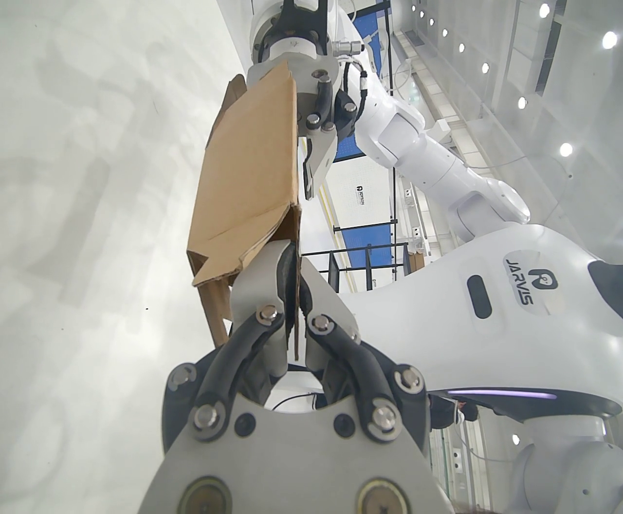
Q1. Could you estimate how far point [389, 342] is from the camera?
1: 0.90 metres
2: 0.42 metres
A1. 2

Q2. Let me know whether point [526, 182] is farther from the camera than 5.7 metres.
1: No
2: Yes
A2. 1

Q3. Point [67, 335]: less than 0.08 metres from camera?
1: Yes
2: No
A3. 2

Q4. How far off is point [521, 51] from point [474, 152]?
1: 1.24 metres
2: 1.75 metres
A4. 2

